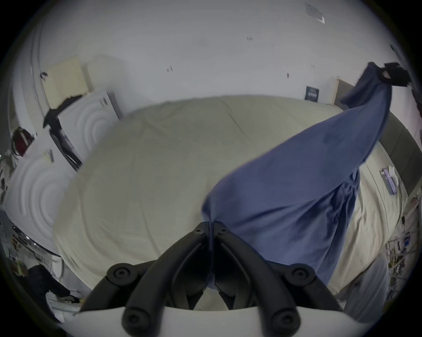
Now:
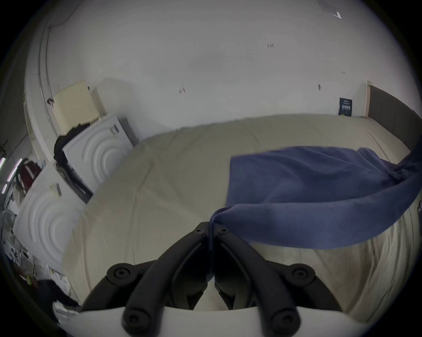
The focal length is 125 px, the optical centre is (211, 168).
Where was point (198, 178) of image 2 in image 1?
[187, 130]
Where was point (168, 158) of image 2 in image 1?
[159, 120]
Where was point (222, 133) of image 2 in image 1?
[202, 104]
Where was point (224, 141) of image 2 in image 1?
[204, 109]
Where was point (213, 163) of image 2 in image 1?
[197, 121]
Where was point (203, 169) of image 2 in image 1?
[190, 124]
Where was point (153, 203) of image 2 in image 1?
[153, 147]
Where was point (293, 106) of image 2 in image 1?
[263, 89]
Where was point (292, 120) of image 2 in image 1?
[259, 99]
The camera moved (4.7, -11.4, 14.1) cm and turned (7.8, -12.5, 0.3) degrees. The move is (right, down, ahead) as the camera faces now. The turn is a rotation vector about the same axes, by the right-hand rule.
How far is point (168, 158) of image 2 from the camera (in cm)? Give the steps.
In image 1: (159, 120)
Lens distortion: too large to triangulate
Depth by eye: about 47.3 cm
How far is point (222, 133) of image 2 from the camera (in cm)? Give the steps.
In image 1: (202, 104)
Lens distortion: too large to triangulate
Depth by eye: about 54.6 cm
